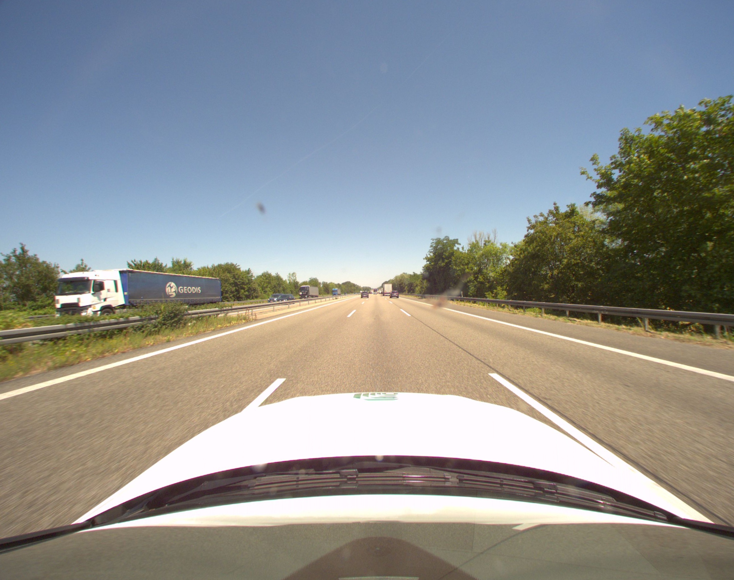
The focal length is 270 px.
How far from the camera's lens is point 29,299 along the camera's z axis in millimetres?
26192

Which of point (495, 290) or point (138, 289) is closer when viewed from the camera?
point (138, 289)

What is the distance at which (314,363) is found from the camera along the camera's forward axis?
5.94 meters

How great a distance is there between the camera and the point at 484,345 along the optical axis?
7492 millimetres

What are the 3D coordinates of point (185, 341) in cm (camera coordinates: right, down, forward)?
(-596, 166, 874)

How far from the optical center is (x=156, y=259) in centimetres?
3866

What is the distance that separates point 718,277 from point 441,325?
10.3 meters

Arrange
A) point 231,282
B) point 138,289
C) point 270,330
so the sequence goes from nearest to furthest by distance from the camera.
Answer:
1. point 270,330
2. point 138,289
3. point 231,282

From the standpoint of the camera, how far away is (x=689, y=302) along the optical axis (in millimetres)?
12034

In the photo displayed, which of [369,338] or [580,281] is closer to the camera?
[369,338]

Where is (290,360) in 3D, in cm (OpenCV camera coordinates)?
(-182, 158, 614)

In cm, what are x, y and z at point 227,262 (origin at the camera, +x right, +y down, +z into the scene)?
(-3052, -533, 5787)

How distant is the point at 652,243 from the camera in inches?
517

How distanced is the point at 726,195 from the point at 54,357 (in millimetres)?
21114

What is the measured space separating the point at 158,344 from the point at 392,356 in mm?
7236

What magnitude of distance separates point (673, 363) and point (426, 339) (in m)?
5.25

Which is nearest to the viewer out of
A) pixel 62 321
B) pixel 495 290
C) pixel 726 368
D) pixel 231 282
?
pixel 726 368

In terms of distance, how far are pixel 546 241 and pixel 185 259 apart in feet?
182

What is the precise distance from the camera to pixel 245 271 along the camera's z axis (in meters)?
66.9

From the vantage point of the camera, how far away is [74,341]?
22.0 feet

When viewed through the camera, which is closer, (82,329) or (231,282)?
(82,329)

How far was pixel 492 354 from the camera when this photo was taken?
6.27m

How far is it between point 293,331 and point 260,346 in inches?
116
